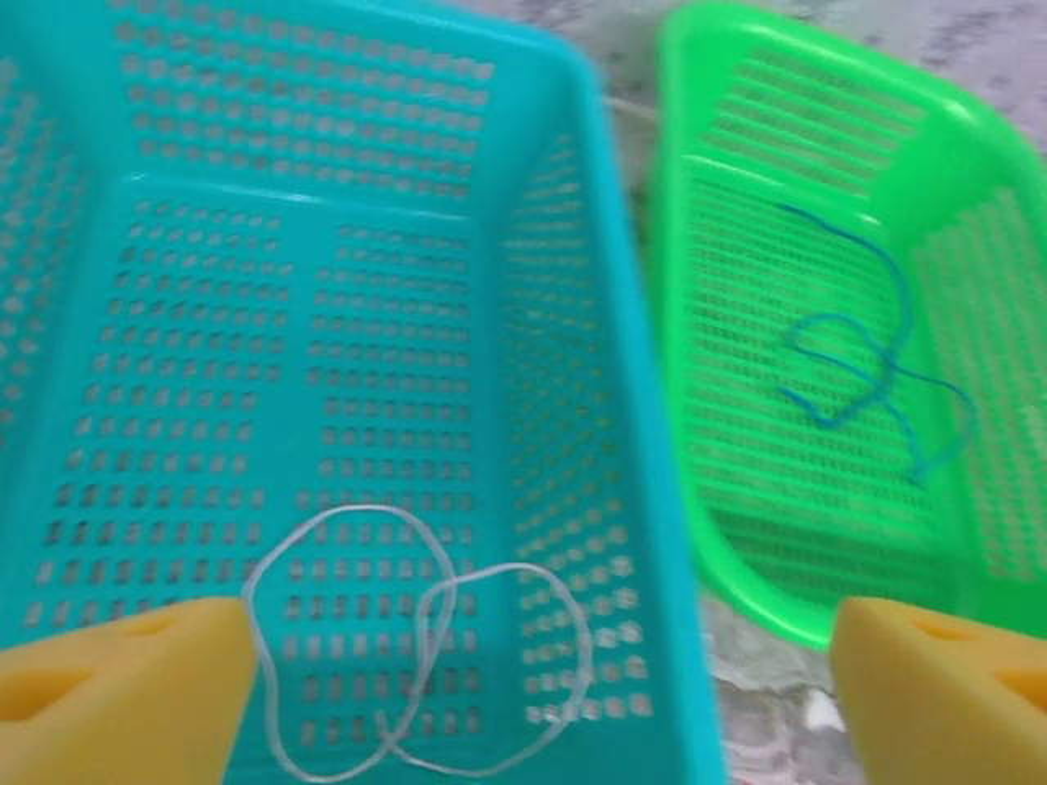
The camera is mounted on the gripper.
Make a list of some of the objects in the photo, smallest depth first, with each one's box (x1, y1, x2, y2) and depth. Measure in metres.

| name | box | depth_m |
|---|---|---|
| white string | [242, 504, 594, 785] | 0.270 |
| teal plastic basket | [0, 0, 721, 785] | 0.324 |
| green plastic basket | [649, 3, 1047, 646] | 0.342 |

